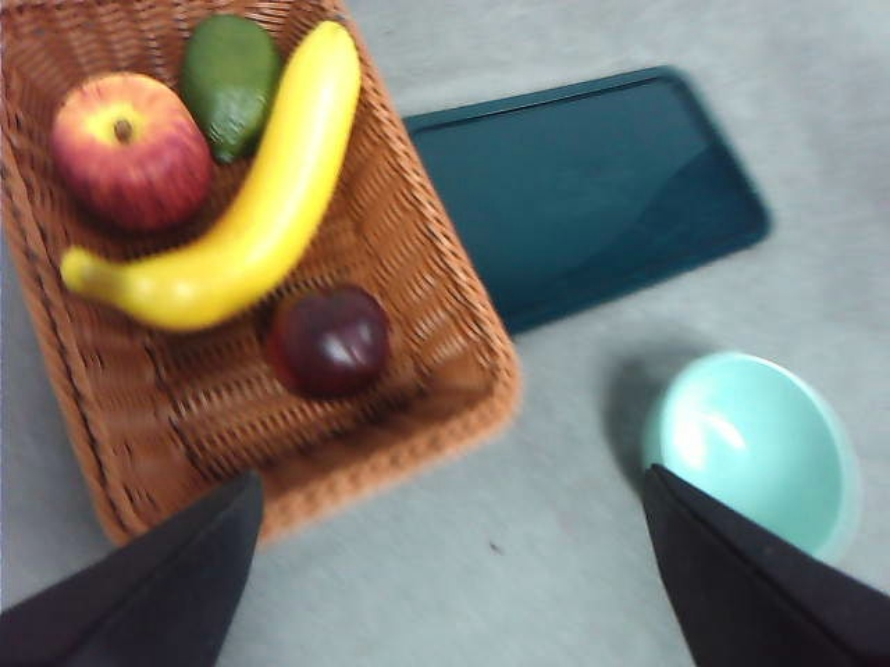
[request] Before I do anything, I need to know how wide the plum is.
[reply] Around 58 mm, I'd say.
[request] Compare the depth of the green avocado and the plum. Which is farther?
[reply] Farther: the green avocado
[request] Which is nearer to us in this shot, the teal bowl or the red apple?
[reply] The red apple, by the look of it.
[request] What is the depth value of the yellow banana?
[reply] I'd estimate 318 mm.
